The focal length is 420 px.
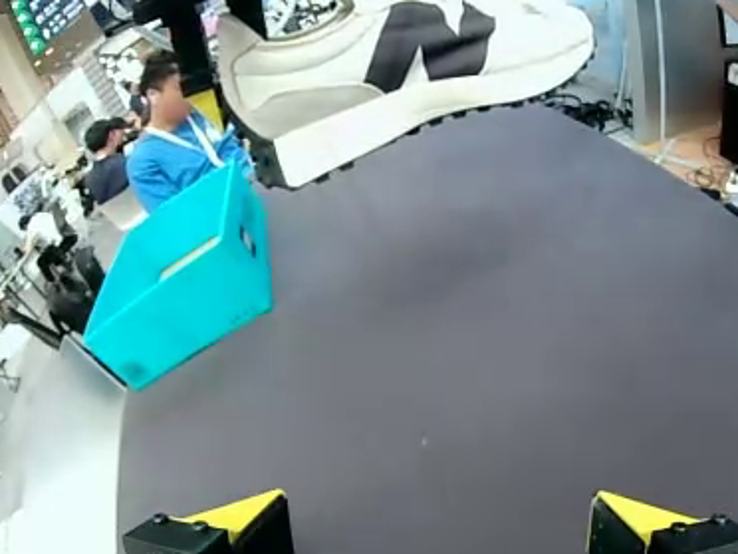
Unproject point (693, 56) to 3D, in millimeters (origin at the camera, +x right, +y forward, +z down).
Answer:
(1521, 1428, -1211)

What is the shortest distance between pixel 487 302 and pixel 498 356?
0.079 m

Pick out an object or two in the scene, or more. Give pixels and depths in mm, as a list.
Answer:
- shoe [407,54]: 230 mm

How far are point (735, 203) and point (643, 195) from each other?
876 millimetres

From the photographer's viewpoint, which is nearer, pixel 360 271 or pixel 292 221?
pixel 360 271

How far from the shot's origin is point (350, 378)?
470 millimetres

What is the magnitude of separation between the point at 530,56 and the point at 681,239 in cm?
34.7

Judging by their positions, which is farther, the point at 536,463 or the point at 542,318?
the point at 542,318

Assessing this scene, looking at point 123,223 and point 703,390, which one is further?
point 123,223

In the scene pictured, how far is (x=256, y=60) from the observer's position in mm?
219

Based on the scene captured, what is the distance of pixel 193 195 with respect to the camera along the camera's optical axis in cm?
85.5

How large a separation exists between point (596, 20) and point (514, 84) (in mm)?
3018

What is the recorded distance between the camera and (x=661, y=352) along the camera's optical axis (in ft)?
1.093

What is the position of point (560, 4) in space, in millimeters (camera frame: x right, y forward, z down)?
(133, 252, -219)

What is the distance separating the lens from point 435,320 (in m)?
0.483

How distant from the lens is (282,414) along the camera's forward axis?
0.472 metres

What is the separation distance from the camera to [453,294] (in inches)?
19.73

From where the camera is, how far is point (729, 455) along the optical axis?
23.3 cm
